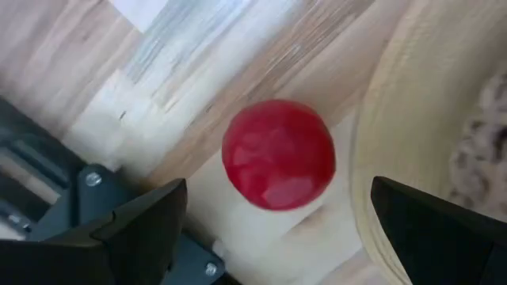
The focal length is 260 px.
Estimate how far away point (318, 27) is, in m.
0.16
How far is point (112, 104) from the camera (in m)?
0.18
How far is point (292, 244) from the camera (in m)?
0.22
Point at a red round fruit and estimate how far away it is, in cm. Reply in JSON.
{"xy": [279, 154], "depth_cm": 13.6}
